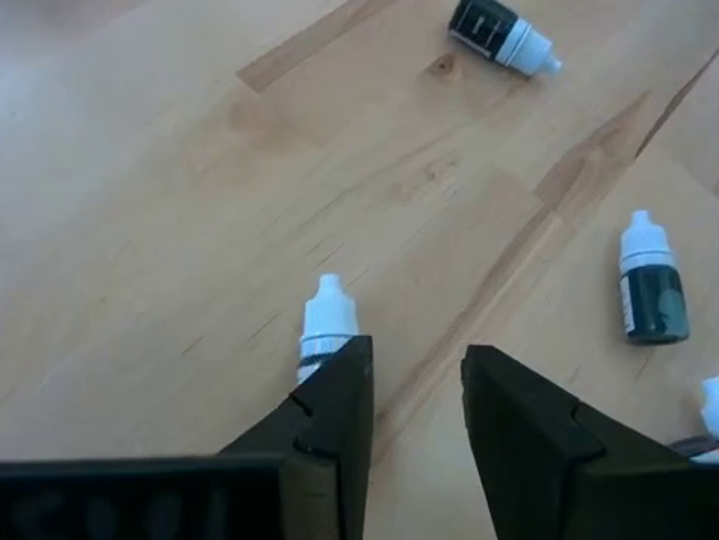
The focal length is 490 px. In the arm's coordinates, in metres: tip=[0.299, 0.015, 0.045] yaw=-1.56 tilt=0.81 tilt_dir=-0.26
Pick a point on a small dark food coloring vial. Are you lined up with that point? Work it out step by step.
Small dark food coloring vial: pixel (651, 286)
Where the gripper would land if lowered straight down: (375, 395)
Offset right in the image ≈ 0.090 m
Offset up in the image ≈ 0.036 m
Image right, in the arm's axes = (cos(yaw), sin(yaw)) = (cos(-1.56), sin(-1.56)) = (0.011, -1.000)
Image up, in the arm's axes = (-sin(yaw), cos(yaw)) = (1.000, 0.011)
Move = offset right × image right + offset up × image up = 0.090 × (0.011, -1.000) + 0.036 × (1.000, 0.011) = (0.037, -0.090) m
Goal = tip + move = (0.299, 0.015) + (0.037, -0.090) = (0.336, -0.075) m
Length of the move = √(0.037² + (-0.090)²) = 0.097 m
Lined up (within 0.02 m)? 0.097 ≥ 0.02, so no
